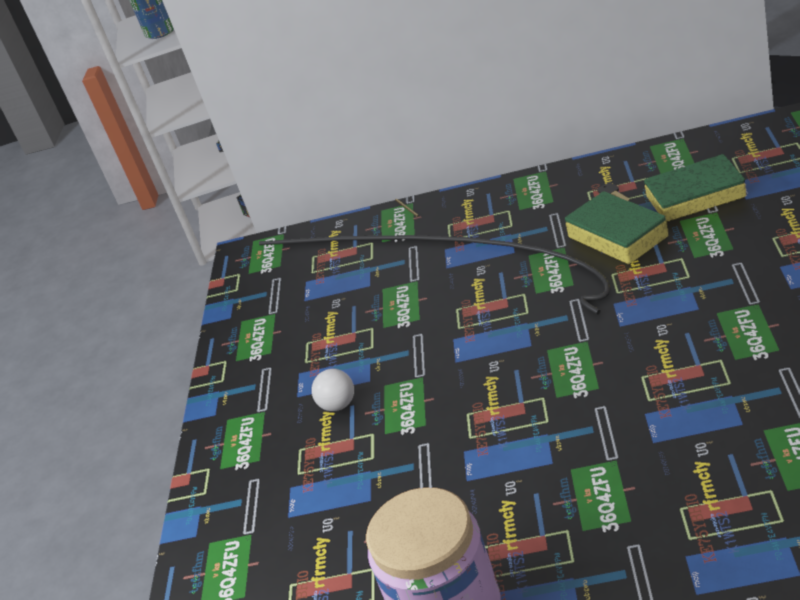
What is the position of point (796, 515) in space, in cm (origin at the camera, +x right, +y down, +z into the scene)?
(32.0, 17.4, 94.3)

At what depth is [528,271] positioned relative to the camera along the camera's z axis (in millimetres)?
1300

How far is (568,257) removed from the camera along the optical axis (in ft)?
4.239

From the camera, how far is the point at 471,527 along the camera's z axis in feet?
2.916

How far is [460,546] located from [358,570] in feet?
0.579

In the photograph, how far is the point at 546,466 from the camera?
105.8cm

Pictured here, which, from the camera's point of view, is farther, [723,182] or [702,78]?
[702,78]

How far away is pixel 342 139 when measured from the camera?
5.592ft

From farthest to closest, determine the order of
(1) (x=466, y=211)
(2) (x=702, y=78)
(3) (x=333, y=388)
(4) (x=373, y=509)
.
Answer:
(2) (x=702, y=78) → (1) (x=466, y=211) → (3) (x=333, y=388) → (4) (x=373, y=509)

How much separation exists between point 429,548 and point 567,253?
52.2 centimetres

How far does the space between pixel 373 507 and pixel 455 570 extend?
21.2 centimetres

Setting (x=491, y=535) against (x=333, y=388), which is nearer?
(x=491, y=535)

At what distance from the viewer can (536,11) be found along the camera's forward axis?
1.595m

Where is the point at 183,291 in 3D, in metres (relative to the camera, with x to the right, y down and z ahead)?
(-0.503, -0.020, 2.720)

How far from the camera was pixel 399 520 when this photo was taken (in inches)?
35.57

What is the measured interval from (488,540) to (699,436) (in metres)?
0.211

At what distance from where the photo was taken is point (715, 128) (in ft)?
4.698
